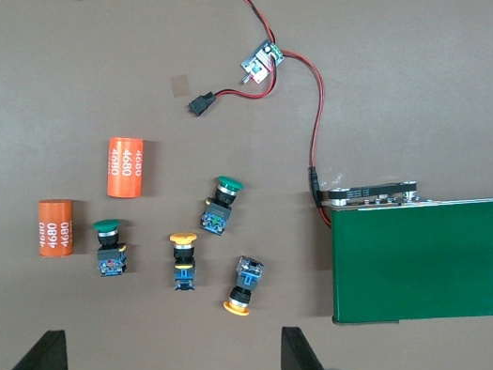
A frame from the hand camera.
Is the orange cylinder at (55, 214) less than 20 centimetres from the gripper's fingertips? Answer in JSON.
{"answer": false}

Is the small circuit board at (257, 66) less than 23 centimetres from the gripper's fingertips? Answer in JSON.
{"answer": false}

